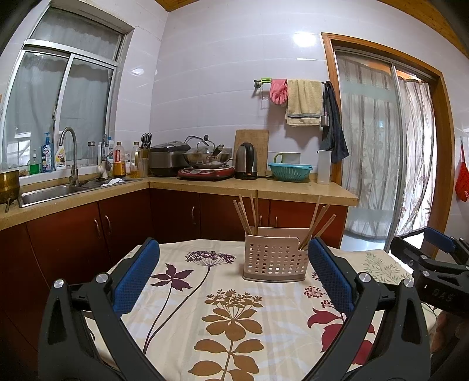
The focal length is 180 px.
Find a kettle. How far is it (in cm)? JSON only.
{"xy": [246, 156], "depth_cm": 110.0}
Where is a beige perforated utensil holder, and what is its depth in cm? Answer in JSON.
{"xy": [272, 257], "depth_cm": 44.5}
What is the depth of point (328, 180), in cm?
100.7
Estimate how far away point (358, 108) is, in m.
1.220
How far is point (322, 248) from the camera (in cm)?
9.6
